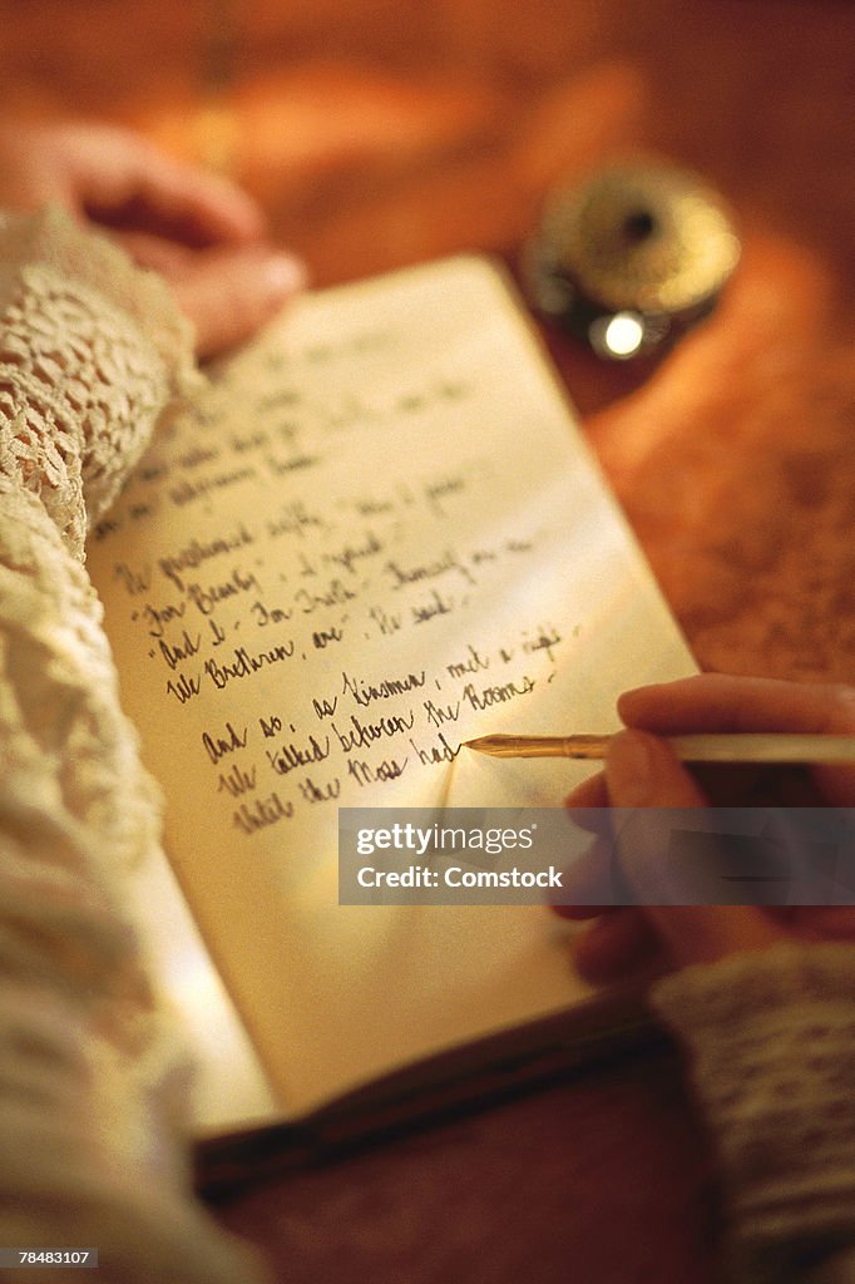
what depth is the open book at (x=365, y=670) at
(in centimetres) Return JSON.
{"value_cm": 27.7}
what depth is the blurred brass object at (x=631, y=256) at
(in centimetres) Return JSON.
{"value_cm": 32.1}
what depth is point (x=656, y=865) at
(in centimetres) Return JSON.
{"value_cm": 24.5}
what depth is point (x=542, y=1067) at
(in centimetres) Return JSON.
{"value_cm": 25.1}
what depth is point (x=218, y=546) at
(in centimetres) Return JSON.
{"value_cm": 29.4}
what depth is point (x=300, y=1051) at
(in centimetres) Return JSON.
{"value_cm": 24.2}
